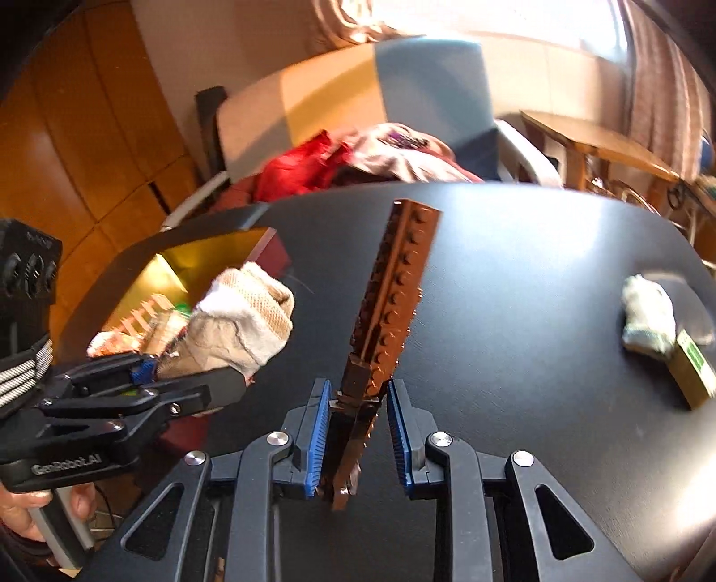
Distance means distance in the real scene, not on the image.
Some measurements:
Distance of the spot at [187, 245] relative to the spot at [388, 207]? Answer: ~13.0 inches
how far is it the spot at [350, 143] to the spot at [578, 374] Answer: ~27.3 inches
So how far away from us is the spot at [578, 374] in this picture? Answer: ~6.7 inches
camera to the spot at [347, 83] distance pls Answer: ~28.1 inches
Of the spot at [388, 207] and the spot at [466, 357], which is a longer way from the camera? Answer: The spot at [388, 207]
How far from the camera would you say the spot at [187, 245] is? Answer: ~14.9 inches
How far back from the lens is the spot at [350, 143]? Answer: ~24.2 inches
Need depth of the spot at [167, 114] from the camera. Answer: ~39.7 inches
